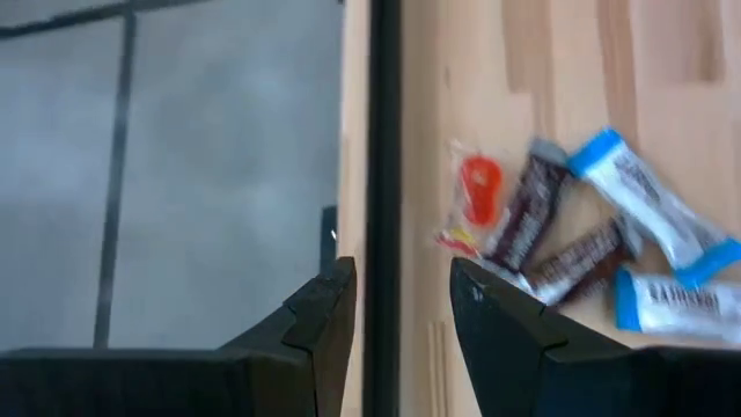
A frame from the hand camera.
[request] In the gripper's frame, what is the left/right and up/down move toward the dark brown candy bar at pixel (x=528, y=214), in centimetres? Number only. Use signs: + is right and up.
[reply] 8, -2
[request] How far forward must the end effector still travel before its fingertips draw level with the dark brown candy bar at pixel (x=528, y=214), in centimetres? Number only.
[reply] 11
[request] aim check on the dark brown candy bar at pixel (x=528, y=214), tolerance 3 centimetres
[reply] no
